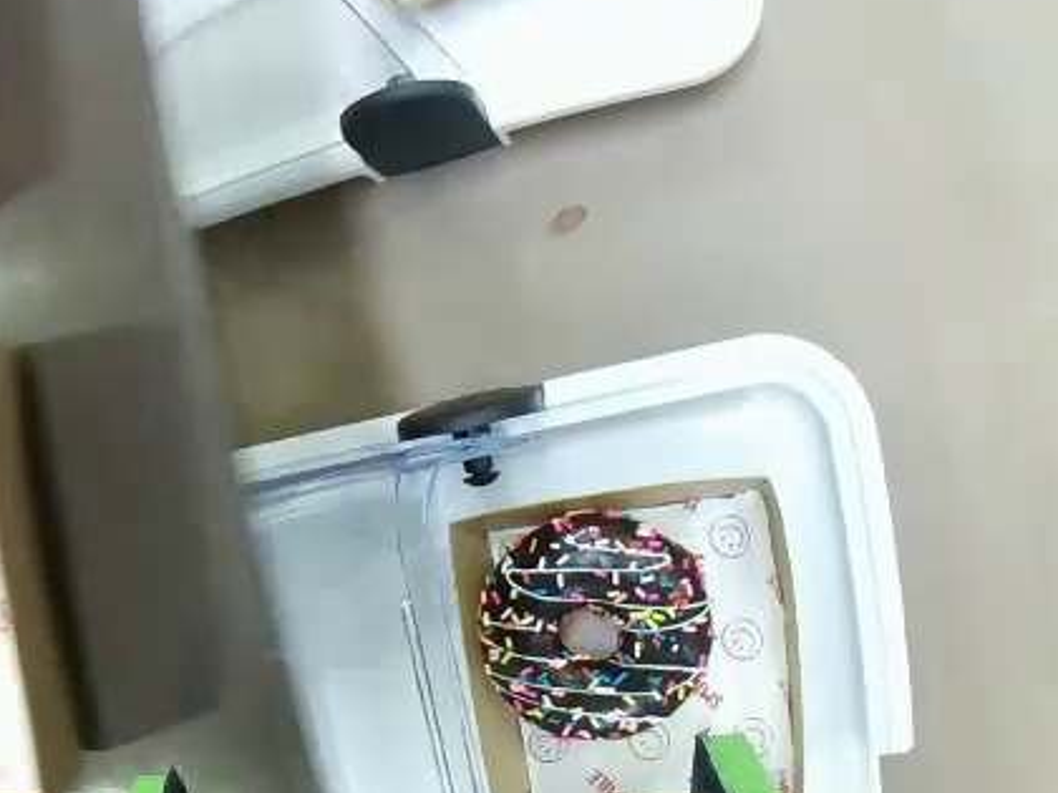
### The sprinkled chocolate donut @ (598, 610) width? Roughly is fine. Say it as you would aloud.
Nine centimetres.

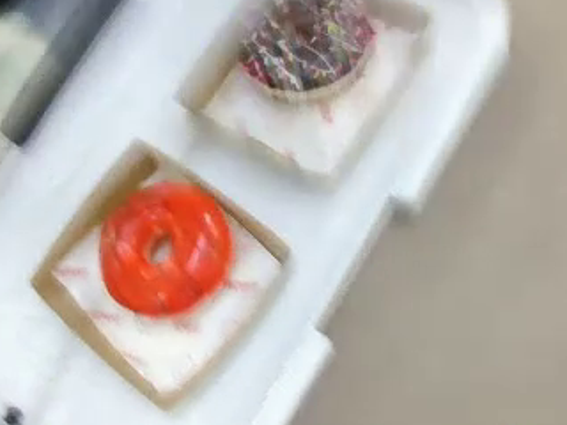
### The red-glazed donut @ (176, 218) width? Roughly is fine. Say it as you would aloud.
Nine centimetres.

